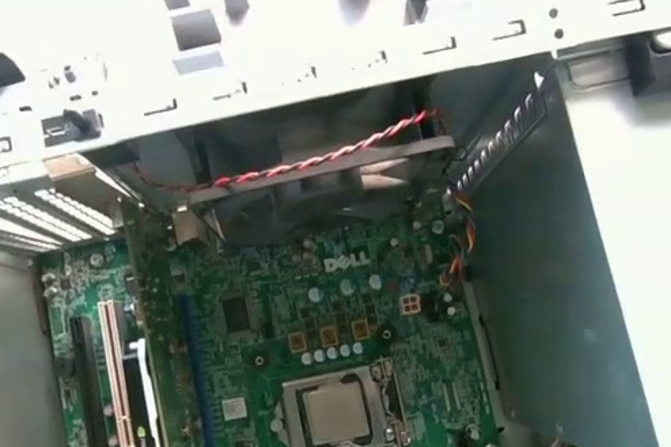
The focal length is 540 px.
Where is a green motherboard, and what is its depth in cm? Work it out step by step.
Position in the image: (315, 360)
Edges: (63, 411), (481, 363)
Size in the image = √((481 − 63)² + (411 − 363)²) = 421 px
Physical size ≈ 24.5 cm
Distance = focal length × physical size ÷ size in the image = 540 × 24.5 ÷ 421 = 31.4 cm
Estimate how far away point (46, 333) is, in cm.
32.0
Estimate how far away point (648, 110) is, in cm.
17.5
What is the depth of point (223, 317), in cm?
31.7
